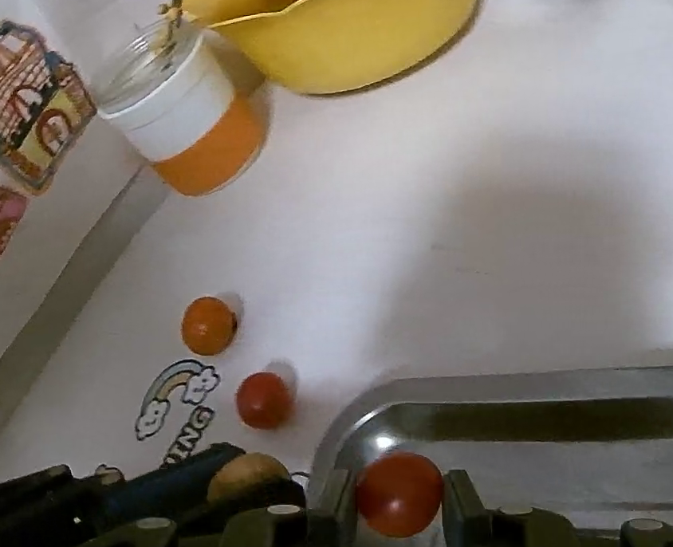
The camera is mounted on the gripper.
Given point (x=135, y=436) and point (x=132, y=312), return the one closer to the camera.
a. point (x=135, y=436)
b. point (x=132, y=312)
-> a
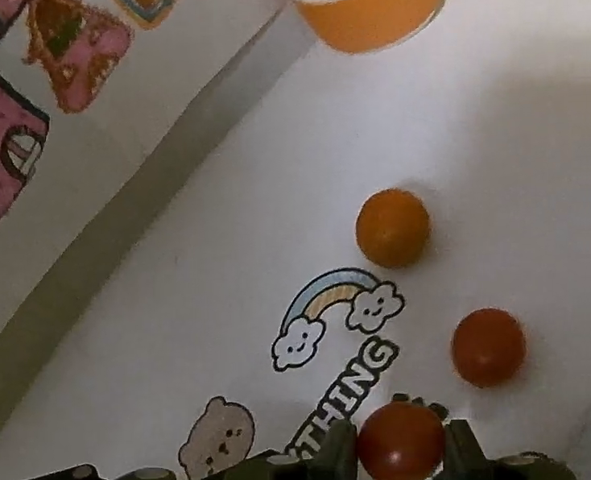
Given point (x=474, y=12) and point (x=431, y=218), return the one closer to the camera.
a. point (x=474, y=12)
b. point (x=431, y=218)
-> b
